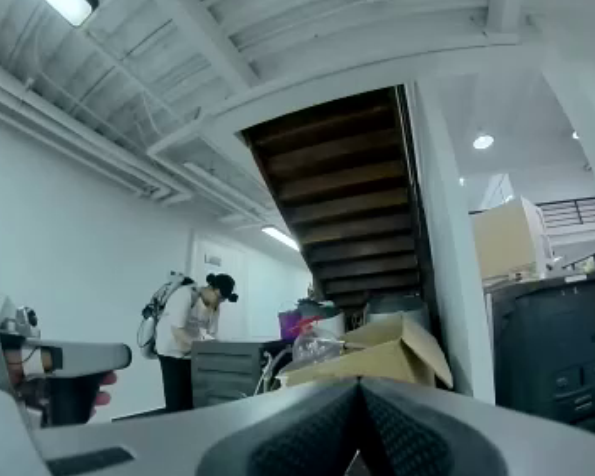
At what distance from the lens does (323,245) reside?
2877 mm

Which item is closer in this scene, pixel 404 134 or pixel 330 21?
pixel 330 21

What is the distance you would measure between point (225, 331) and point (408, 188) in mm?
2970

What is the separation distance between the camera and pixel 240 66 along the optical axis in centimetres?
160.1

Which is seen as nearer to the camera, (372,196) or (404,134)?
(404,134)

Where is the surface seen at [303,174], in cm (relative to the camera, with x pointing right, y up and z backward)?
(4.3, 57.7, -233.3)

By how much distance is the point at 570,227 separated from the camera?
4223 mm

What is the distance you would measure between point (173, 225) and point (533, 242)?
3793 millimetres

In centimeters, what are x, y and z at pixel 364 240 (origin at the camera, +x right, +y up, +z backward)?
(71.0, -2.3, -268.3)

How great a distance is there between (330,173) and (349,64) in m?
1.01

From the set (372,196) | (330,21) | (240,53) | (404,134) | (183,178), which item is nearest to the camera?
(330,21)

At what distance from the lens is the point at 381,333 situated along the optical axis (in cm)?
131.0

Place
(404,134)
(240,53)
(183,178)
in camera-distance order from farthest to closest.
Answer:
(183,178) > (404,134) > (240,53)

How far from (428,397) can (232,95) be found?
222.5 centimetres

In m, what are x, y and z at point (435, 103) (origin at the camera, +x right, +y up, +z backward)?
(0.768, 0.818, -1.273)

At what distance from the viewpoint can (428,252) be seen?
8.667 feet

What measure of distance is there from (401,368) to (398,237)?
1.92 metres

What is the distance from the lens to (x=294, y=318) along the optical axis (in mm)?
1760

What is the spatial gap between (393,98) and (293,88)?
27.87 inches

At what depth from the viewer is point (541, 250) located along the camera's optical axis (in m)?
1.64

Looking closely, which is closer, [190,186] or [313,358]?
[313,358]

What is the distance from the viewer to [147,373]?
2.40 meters

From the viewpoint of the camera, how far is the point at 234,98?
1.70 meters
